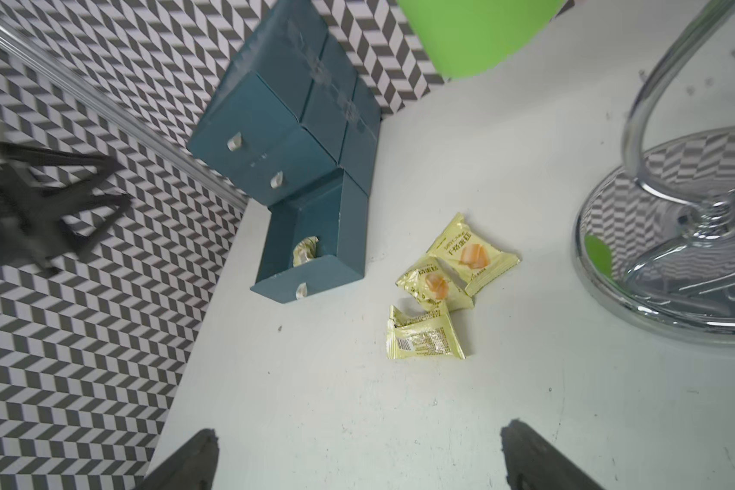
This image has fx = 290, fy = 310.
Operator: Does the teal drawer chest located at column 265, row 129 lie left or right of the jaws?
Robot: left
Operator: Question for the scene: gripper goes 0.52m ahead in its facing direction — is the teal drawer chest still beyond it? Return a boolean.
Robot: false
